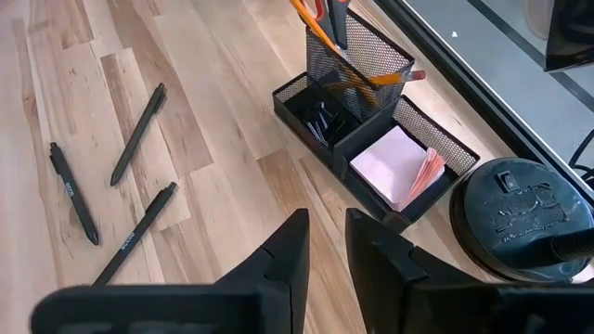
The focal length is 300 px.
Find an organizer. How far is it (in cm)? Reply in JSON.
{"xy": [302, 92], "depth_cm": 36.4}
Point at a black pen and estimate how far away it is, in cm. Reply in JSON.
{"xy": [57, 154], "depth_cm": 34.2}
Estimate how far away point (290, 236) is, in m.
0.081
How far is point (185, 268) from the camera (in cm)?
29.4
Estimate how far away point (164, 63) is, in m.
0.408
